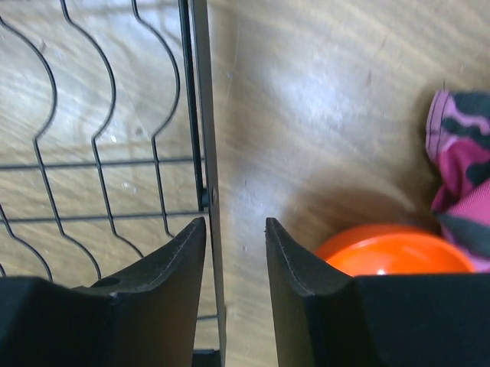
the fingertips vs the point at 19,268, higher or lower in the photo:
higher
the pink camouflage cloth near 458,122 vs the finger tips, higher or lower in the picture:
higher
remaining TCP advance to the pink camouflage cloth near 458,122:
2 inches
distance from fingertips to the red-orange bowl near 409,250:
5 inches
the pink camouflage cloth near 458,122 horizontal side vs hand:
right
